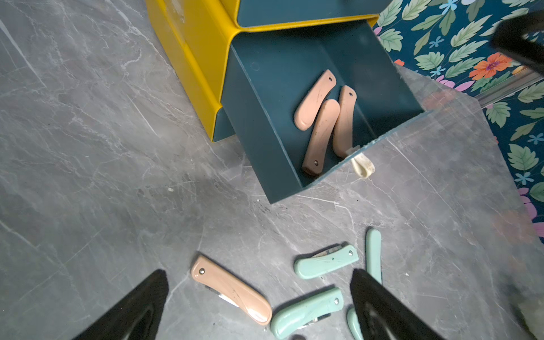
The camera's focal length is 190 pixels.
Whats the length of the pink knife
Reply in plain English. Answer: Along its longest axis, the pink knife measures 10.3 cm.
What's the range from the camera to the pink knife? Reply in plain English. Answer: The camera is separated from the pink knife by 20.3 cm.
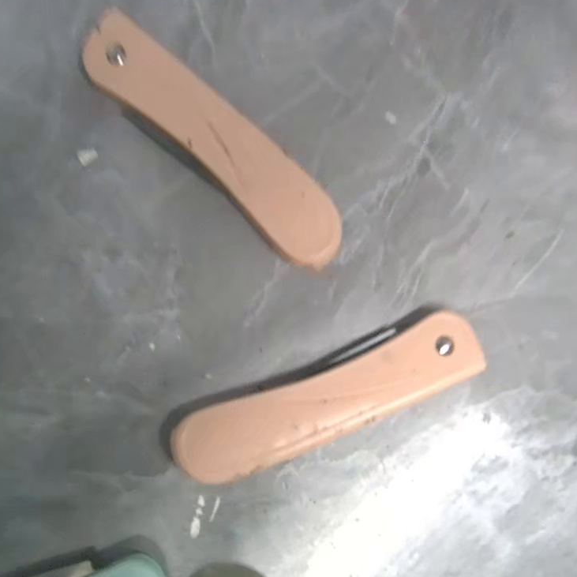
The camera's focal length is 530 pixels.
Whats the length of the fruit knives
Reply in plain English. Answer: Along its longest axis, the fruit knives measures 10.0 cm.
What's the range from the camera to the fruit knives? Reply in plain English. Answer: The camera is separated from the fruit knives by 16.3 cm.
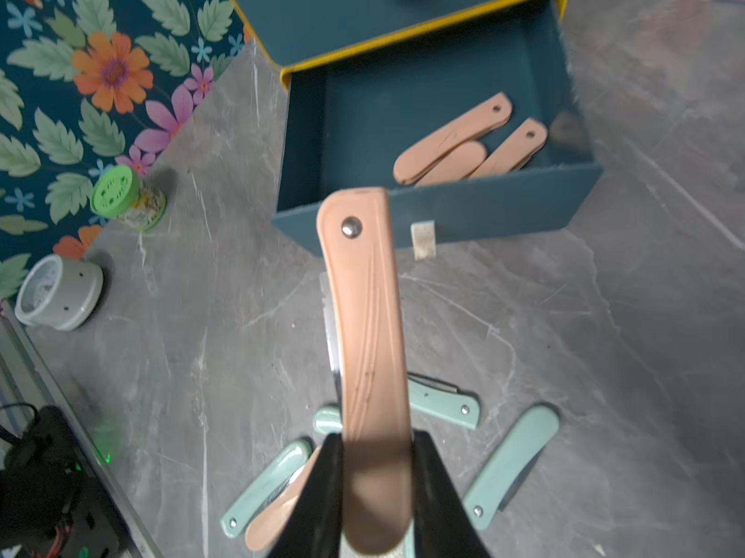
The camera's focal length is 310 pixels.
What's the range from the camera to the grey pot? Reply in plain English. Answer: The camera is separated from the grey pot by 37.3 cm.
